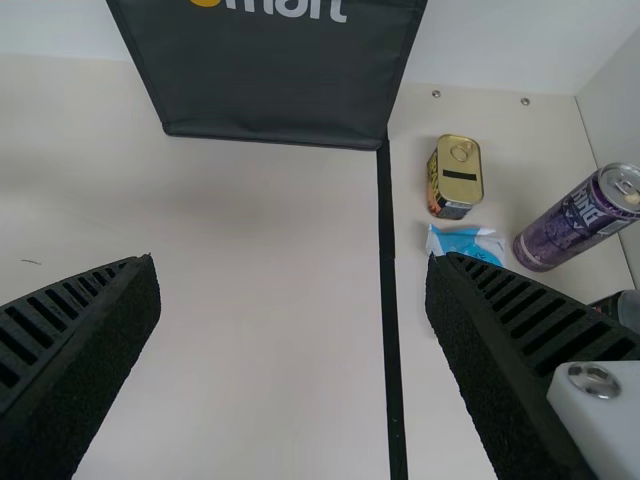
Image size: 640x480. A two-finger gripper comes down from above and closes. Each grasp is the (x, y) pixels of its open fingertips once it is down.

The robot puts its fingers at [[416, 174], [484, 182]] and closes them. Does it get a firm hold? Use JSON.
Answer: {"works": true}

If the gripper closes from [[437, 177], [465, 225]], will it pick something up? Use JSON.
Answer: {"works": false, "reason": "finger_hits_object"}

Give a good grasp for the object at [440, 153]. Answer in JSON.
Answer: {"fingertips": [[422, 194], [479, 208]]}

